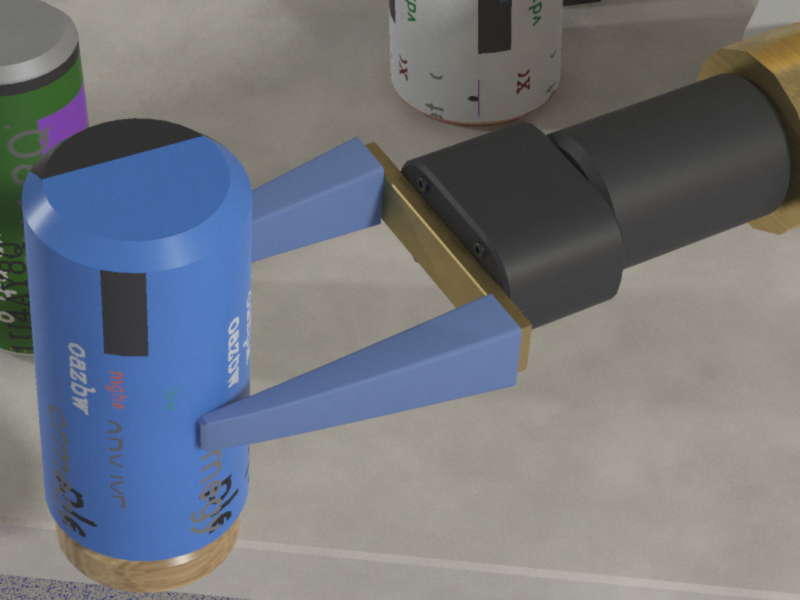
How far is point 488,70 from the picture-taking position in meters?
1.019

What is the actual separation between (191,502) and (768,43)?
0.802ft

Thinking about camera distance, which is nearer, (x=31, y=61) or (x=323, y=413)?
(x=323, y=413)

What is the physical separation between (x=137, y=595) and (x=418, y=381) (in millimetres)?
996

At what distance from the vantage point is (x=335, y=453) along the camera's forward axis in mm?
889

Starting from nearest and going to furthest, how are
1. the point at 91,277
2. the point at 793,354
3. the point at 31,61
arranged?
the point at 91,277 → the point at 31,61 → the point at 793,354

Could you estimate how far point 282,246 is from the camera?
2.528ft

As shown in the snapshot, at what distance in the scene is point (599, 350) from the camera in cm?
93.0

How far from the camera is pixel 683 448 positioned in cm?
88.7

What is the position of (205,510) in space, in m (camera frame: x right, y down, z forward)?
(-0.058, 0.063, 0.730)

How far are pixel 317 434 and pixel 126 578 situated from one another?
0.163 m

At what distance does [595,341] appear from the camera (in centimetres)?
93.4

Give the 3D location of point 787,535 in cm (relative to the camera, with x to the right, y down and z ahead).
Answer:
(13.6, 8.2, 85.2)

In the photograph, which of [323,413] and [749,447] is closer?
[323,413]

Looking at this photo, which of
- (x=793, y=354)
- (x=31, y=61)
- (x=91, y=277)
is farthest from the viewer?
(x=793, y=354)

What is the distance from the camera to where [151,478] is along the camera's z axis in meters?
0.711

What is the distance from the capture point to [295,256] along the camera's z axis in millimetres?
977

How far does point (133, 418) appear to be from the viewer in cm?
69.3

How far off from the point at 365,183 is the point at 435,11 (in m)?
0.249

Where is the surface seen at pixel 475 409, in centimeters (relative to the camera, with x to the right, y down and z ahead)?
(2.8, 4.1, 90.5)

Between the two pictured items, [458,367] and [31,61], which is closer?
[458,367]

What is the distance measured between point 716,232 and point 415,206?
103 mm

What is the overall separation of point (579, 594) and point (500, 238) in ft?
0.534
